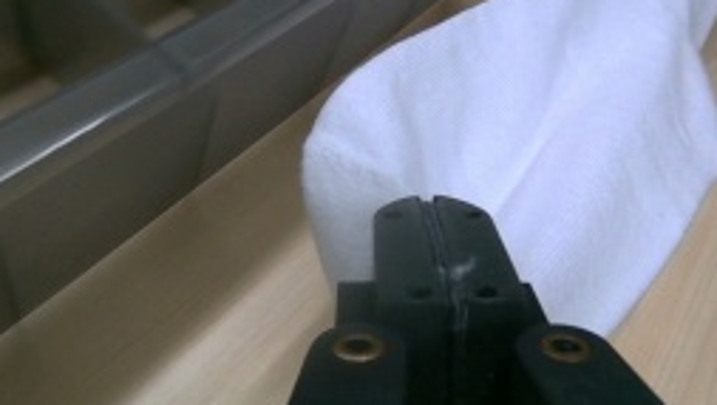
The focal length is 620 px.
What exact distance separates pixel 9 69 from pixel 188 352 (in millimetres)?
105

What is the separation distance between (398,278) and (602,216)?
0.119 meters

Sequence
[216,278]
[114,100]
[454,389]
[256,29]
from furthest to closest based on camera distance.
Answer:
[216,278]
[256,29]
[114,100]
[454,389]

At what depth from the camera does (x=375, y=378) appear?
0.065 meters

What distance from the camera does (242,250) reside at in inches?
7.33

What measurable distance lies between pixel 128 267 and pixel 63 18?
6.9cm

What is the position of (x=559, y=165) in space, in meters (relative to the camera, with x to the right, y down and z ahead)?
(0.059, -0.011, 0.181)

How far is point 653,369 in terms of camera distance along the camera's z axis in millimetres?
211

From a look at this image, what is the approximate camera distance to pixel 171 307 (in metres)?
0.170

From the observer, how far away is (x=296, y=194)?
0.203 meters

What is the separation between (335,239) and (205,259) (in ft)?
0.227

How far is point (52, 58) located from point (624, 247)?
18.1 centimetres

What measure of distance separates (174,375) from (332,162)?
3.04 inches

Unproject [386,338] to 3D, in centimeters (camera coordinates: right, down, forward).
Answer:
(0.3, 1.6, 7.1)

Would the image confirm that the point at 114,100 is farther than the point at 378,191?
No

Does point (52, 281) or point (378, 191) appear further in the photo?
point (52, 281)

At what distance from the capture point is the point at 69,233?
0.140m

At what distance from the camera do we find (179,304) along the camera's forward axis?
6.75 inches

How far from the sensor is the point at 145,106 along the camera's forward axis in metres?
0.109

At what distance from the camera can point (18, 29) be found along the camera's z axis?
0.182 m

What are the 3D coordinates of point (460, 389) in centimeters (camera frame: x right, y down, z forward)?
(1.3, 2.4, 7.8)

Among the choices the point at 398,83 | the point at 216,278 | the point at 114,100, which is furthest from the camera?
the point at 216,278

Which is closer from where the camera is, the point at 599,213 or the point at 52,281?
the point at 52,281
